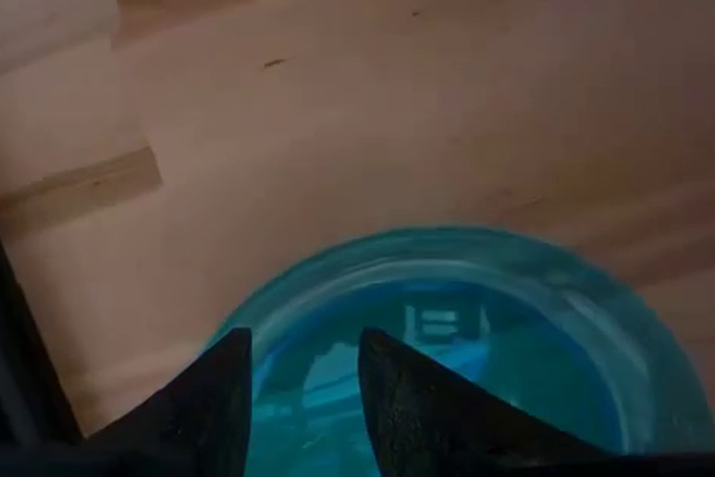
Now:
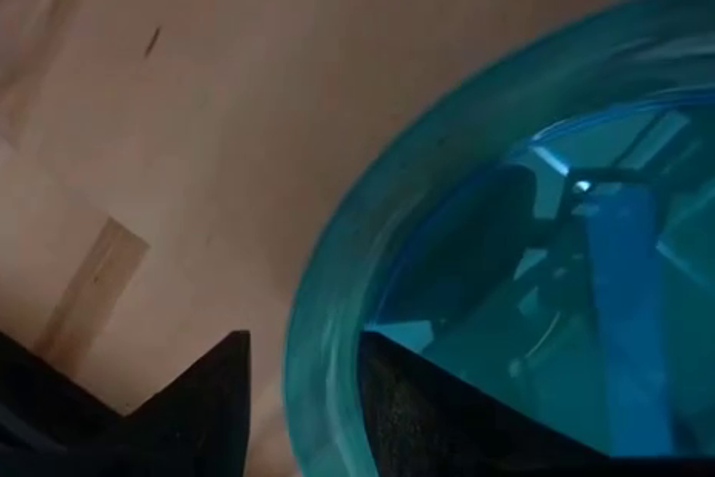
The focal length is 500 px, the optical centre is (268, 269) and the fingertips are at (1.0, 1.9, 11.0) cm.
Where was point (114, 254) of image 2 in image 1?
[129, 175]
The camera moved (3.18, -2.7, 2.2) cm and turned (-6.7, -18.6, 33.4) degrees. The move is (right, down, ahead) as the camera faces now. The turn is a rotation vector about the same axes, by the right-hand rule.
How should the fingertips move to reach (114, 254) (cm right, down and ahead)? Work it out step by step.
Match in image 1: (129, 175)
Lens distortion: small
Without the rotation = (129, 175) rotated by (6.7, 18.6, -33.4) degrees = (241, 167)
Shift in x = 241 − 114 = 127 px
Pixels from centre = 241 − 268 = -27 px
Depth = (focal length × move right − pixels from centre × move ahead) ÷ shift = (500 × 3.18 − (-27) × 2.2) ÷ 127 = (1590 − (-59.4)) ÷ 127 = 1649.4 ÷ 127 = 13.0 cm
Right of the camera = (x − centre x) × depth ÷ focal length = (114 − 268) × 13.0 ÷ 500 = -4.0 cm
Down from the camera = (y − centre y) × depth ÷ focal length = (254 − 269) × 13.0 ÷ 500 = -0.4 cm
Offset = (right, down, depth) − fingertips = (-4.0, -0.4, 13.0) − (1.0, 1.9, 11.0) = (-5.0, -2.3, 2.0) cm
Between the fingers? no
